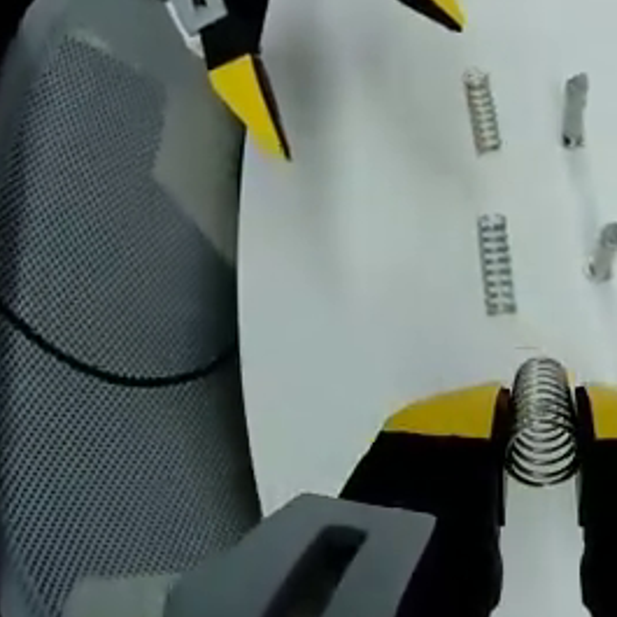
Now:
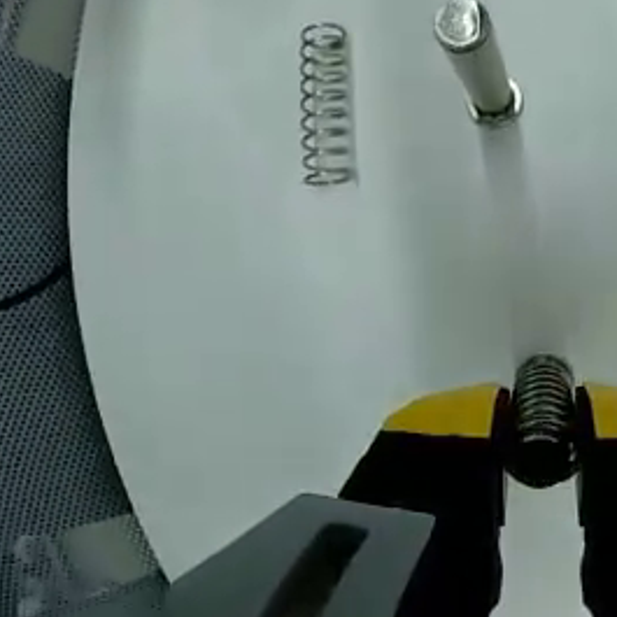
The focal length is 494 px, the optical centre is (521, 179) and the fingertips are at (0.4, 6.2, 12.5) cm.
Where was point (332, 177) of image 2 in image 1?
[503, 310]
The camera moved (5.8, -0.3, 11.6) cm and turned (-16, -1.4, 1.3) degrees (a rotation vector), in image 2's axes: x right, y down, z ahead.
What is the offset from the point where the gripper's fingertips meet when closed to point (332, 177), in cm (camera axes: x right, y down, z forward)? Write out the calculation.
Match in image 1: (503, 310)
Lens distortion: small
With the camera's turn undone = (503, 310) rotated by (16, 1.4, -1.3) degrees = (517, 169)
Shift in x = 517 − 332 = 185 px
Pixels from centre = 517 − 521 = -4 px
Depth = (focal length × move right − pixels from centre × move ahead) ÷ shift = (494 × 5.8 − (-4) × 11.6) ÷ 185 = (2865.2 − (-46.4)) ÷ 185 = 2911.6 ÷ 185 = 15.7 cm
Right of the camera ≈ -6.4 cm
Down from the camera ≈ -0.1 cm
From the fingertips = (right, down, depth) − fingertips = (-6.4, -0.1, 15.7) − (0.4, 6.2, 12.5) = (-6.8, -6.3, 3.2) cm
Is that point where the fingertips would close? no
